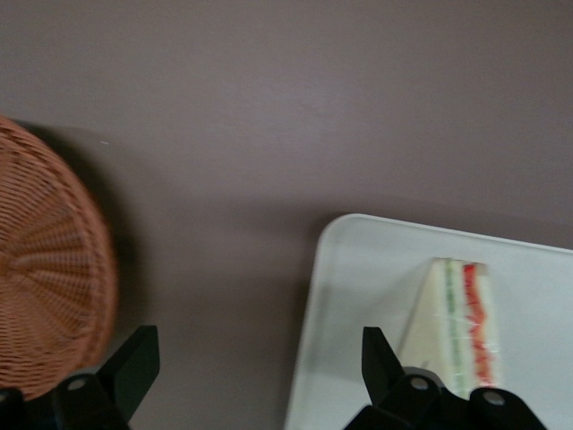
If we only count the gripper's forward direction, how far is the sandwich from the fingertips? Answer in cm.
12.2
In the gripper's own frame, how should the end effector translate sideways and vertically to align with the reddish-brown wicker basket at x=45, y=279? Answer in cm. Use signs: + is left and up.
(22.9, -3.6)
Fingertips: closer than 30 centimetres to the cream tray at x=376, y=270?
Yes
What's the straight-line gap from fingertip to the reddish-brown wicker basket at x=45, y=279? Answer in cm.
29.1
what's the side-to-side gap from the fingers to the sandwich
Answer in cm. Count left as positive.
-15.2
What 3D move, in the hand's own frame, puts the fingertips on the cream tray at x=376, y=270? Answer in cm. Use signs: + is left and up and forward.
(-9.7, -2.4, 16.6)
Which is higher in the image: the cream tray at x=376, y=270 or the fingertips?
The cream tray at x=376, y=270
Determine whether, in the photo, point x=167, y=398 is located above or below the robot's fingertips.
Below
